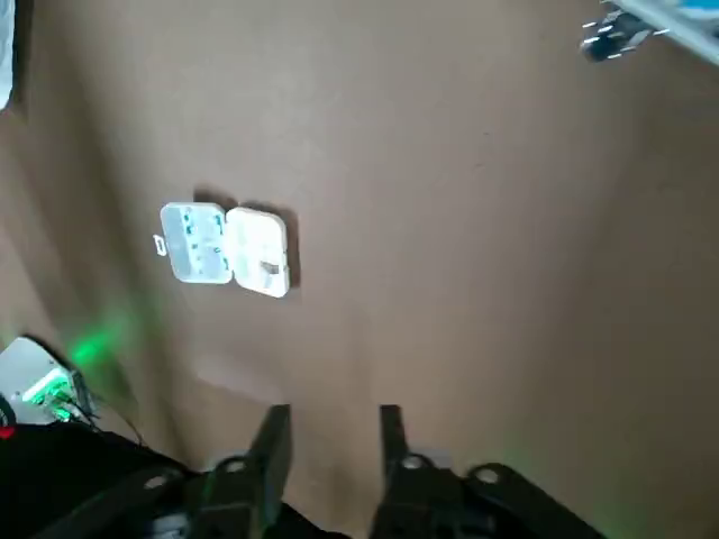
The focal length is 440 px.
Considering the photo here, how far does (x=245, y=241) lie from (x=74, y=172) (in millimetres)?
289

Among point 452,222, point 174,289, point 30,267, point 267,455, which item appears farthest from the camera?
point 30,267

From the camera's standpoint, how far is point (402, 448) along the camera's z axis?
0.382ft

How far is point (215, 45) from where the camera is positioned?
0.425m

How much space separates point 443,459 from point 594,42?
1.792 feet

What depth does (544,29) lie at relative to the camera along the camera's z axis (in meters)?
0.320

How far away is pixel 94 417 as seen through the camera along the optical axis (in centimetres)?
101.1

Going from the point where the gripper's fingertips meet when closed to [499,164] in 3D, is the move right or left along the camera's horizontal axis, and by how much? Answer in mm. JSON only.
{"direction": "right", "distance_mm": 130}

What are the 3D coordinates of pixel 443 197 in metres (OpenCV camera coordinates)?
(0.079, -0.071, 0.417)

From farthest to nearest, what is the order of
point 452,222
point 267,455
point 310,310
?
point 310,310, point 452,222, point 267,455

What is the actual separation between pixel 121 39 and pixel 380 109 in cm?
29.8

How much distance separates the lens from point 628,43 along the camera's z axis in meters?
0.232

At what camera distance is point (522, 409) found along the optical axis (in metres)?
0.513

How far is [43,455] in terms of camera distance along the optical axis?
879 mm

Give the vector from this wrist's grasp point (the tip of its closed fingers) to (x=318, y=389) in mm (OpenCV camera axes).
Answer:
(-54, 118, 483)

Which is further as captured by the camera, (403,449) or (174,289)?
(174,289)

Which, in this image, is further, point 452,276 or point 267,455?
point 452,276

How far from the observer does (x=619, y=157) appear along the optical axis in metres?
0.344

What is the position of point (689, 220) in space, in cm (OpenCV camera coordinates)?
(26.5, -4.1, 34.8)

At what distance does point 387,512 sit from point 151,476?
0.058 metres

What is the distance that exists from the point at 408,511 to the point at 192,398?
0.797 m

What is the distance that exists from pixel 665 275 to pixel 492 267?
0.481 ft

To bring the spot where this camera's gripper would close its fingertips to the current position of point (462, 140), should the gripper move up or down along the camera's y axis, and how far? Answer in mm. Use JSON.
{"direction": "up", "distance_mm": 170}

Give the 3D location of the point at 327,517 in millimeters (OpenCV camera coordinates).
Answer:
(-64, 472, 830)

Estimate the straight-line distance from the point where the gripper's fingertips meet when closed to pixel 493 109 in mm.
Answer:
304

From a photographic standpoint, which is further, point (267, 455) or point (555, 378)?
point (555, 378)

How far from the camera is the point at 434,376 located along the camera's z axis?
1.772 ft
